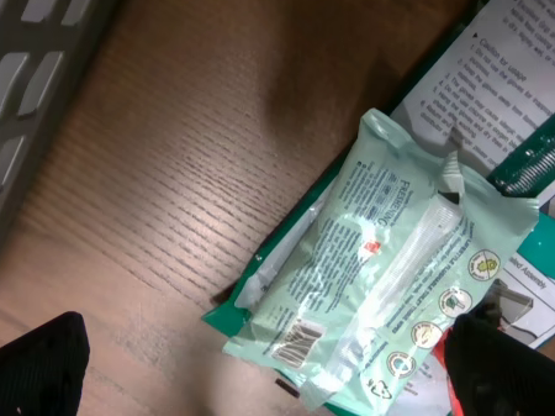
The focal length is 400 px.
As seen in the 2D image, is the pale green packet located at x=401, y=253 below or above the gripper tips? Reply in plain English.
The pale green packet located at x=401, y=253 appears above the gripper tips in the 2D image.
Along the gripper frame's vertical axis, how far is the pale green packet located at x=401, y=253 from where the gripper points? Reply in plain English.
Go 2.1 centimetres down.
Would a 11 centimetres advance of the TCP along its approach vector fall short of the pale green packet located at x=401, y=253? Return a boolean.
false
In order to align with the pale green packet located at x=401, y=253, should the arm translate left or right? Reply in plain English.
Going by the photo, right.
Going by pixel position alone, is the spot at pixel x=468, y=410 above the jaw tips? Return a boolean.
False.
